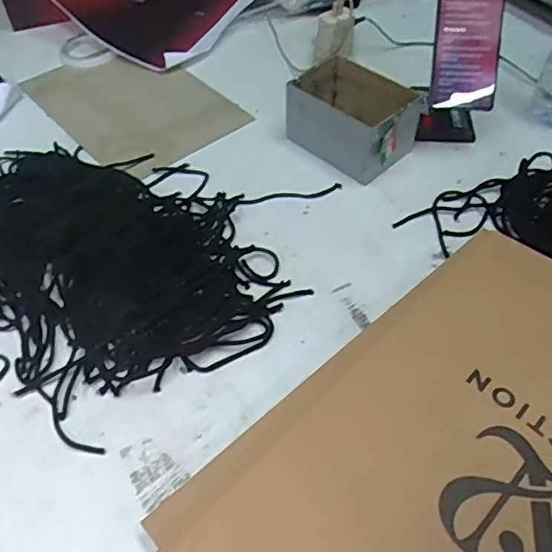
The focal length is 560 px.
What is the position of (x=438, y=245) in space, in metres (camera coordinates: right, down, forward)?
(0.178, -0.033, 0.613)

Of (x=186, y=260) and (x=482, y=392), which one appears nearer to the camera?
(x=482, y=392)

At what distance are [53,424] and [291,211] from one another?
0.342 meters

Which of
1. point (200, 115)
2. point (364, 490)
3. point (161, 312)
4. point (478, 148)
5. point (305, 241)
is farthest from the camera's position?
point (200, 115)

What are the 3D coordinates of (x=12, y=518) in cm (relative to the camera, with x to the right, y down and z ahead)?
(-20.8, 19.2, 44.0)

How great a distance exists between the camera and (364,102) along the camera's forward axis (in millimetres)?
720

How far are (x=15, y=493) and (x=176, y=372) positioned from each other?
0.161m

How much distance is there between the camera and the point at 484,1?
0.647 metres

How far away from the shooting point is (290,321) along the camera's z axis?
55.1cm

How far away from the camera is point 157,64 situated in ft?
2.824

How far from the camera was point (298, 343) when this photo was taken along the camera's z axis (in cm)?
53.8

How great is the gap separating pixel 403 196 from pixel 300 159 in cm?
14.1

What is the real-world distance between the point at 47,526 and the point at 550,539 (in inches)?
14.58

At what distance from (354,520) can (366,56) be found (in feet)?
2.524

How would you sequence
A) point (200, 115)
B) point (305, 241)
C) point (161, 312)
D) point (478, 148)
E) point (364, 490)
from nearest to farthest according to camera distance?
1. point (364, 490)
2. point (161, 312)
3. point (305, 241)
4. point (478, 148)
5. point (200, 115)

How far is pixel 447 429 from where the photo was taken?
42.5 cm

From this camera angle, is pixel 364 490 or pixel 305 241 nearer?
pixel 364 490

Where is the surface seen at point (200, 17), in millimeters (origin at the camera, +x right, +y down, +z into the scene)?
(-129, -442, 954)

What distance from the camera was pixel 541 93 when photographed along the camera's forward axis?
77.4cm

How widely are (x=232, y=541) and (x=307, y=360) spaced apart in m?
0.179

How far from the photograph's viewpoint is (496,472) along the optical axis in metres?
0.412

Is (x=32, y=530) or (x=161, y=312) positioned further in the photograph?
(x=161, y=312)

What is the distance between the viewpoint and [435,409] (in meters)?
0.433
